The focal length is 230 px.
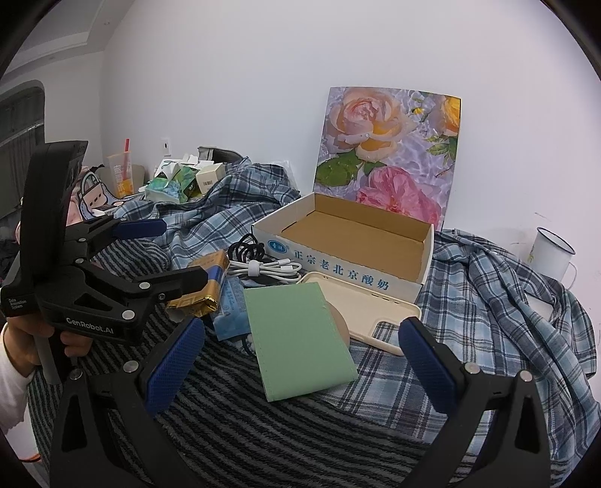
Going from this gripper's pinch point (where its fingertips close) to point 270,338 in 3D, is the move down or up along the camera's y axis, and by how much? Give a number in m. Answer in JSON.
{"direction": "down", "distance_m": 0.027}

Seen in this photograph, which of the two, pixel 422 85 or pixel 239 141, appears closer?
pixel 422 85

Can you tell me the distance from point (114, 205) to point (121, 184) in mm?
100

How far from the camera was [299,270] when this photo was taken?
0.986ft

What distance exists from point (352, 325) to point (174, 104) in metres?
1.09

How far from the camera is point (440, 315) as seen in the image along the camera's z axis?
22.6cm

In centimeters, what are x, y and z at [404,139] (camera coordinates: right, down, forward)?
(20.4, -21.5, 37.8)

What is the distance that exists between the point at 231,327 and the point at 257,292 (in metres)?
0.04

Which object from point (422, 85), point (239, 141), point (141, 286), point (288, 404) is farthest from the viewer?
point (239, 141)

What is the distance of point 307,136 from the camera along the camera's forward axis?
534mm

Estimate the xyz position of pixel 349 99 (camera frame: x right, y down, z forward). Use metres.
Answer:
(0.110, -0.331, 0.420)

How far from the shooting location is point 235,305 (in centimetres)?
20.3

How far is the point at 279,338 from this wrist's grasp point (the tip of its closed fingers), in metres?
0.04

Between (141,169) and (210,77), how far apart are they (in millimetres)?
802

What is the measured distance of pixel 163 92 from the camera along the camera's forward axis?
77.7 centimetres

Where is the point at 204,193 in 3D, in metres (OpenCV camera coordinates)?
(-0.240, -0.145, 0.535)

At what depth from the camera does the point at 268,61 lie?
0.49 meters

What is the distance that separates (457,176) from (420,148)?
0.11 meters

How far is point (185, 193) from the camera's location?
0.49 metres

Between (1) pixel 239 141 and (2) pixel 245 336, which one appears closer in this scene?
(2) pixel 245 336

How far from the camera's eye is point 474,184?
14.29 inches

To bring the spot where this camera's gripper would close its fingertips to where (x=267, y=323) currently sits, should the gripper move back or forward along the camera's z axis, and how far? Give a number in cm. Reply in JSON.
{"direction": "forward", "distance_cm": 3.9}

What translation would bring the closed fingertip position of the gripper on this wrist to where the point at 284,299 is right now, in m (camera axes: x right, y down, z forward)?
(-0.014, 0.004, 0.060)

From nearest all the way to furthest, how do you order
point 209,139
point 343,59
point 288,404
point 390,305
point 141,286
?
point 141,286 → point 288,404 → point 390,305 → point 343,59 → point 209,139

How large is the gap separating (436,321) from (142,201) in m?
0.57

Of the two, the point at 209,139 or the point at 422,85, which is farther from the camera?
the point at 209,139

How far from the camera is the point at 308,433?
11.8 cm
